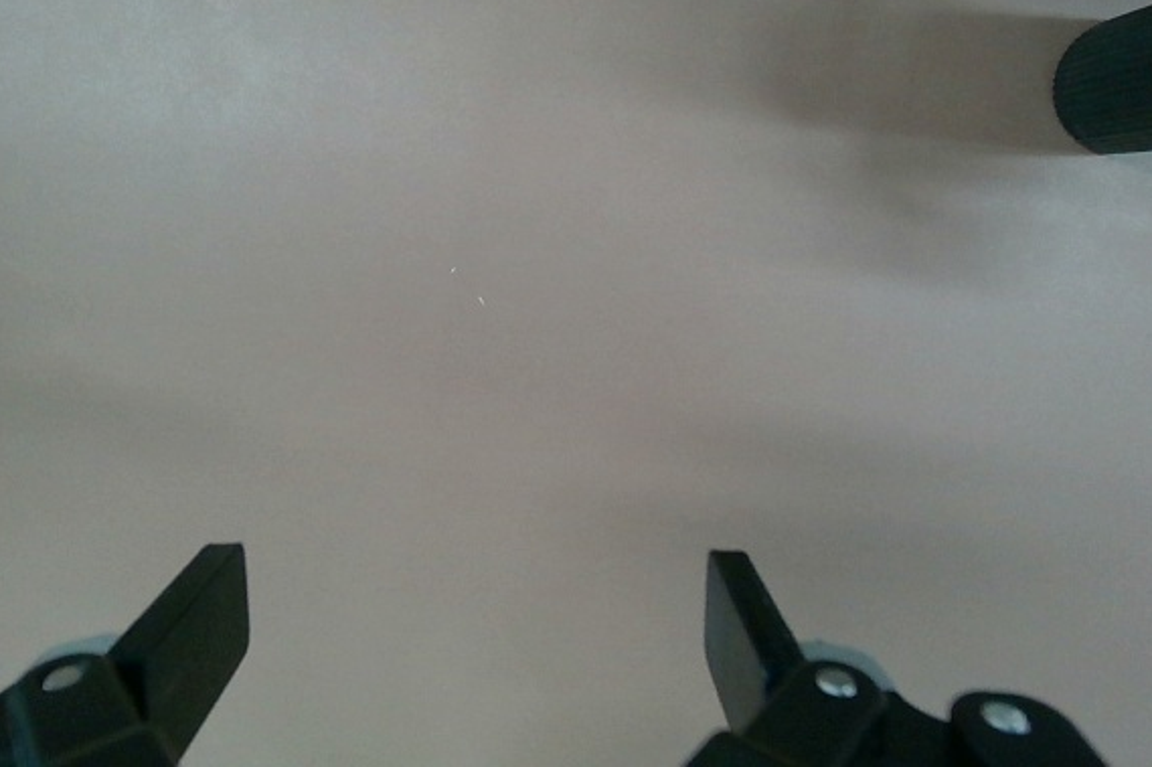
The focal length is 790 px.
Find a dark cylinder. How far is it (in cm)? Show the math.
Position in the image: (1118, 73)
Endpoints: (1115, 19), (1115, 152)
Apparent span = 152 - 19 = 133 px
Physical span ≈ 8.7 cm
Distance = focal length × physical span / apparent span = 790 × 8.7 / 133 = 51.7 cm
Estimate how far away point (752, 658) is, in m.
0.116
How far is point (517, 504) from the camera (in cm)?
58.8
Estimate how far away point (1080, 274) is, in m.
0.570
